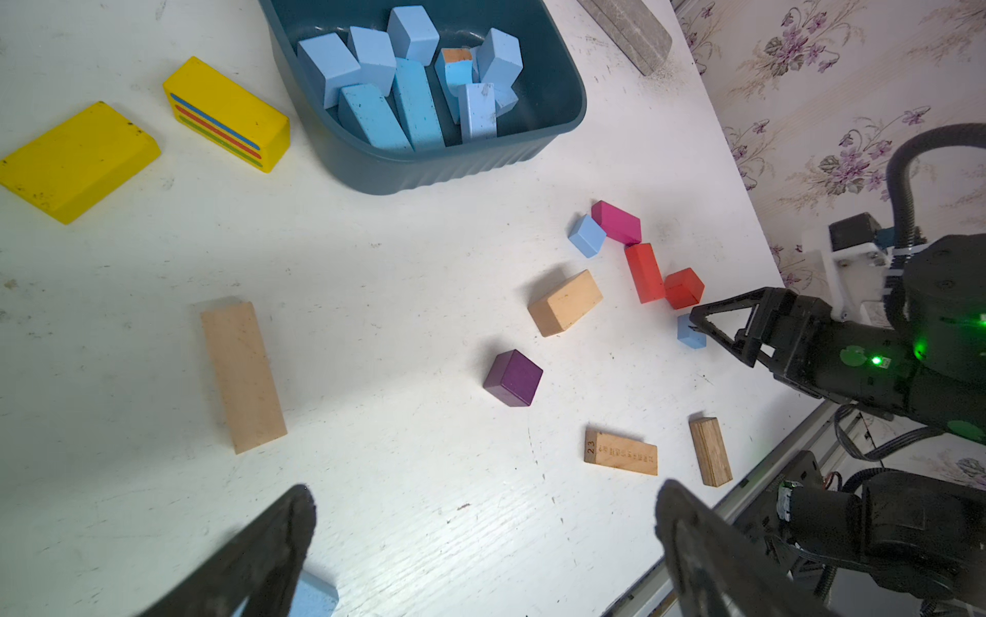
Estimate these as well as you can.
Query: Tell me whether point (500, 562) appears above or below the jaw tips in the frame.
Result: In the frame, point (500, 562) is below the jaw tips.
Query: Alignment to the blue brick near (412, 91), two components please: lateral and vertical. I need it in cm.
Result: The gripper is lined up with the blue brick near (412, 91) once it moves 6.2 cm to the left and 10.5 cm up.
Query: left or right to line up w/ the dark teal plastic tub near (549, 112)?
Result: The dark teal plastic tub near (549, 112) lies to the gripper's right.
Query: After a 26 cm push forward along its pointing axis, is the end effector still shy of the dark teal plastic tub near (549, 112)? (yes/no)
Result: Yes
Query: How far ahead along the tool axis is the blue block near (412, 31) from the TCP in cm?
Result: The gripper's remaining advance to be level with the blue block near (412, 31) is 28.3 cm.
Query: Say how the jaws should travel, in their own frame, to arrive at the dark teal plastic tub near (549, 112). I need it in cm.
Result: The fingertips will meet the dark teal plastic tub near (549, 112) after a gripper-frame move of 6.3 cm to the right, 9.1 cm up and 32.9 cm forward.
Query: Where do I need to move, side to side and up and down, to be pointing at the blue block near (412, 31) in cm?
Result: The in-plane displacement between the gripper axis and the blue block near (412, 31) amounts to 6.1 cm to the left and 14.6 cm up.
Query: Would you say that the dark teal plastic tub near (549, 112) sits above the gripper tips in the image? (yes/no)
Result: Yes.
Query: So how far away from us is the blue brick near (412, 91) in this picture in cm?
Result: The distance from the camera to the blue brick near (412, 91) comes out to 28.7 cm.
